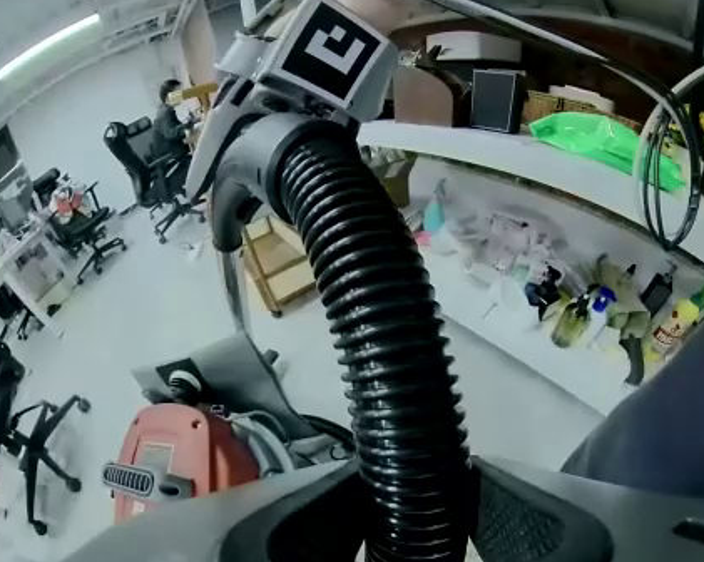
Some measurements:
What's the z-distance of the hose at <372, 343> from the camera?

7 centimeters

How far apart are the hose at <372, 343> and the surface at <582, 224> in real space, point to point?

112 centimeters

What distance is the surface at <582, 224> from the camera at?

74 centimeters

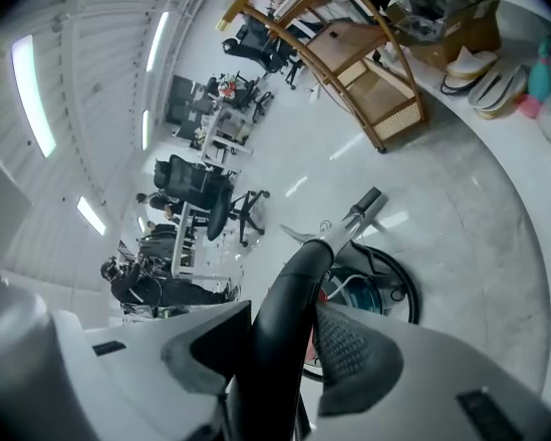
What's the z-distance of the smooth black hose handle at <289, 310> from the camera?

9 centimeters

How far apart are the vacuum cleaner at <370, 286> and the surface at <248, 257> in real space, point to point?

137 centimeters

What distance is the surface at <415, 167> from the camera at?

48 centimeters

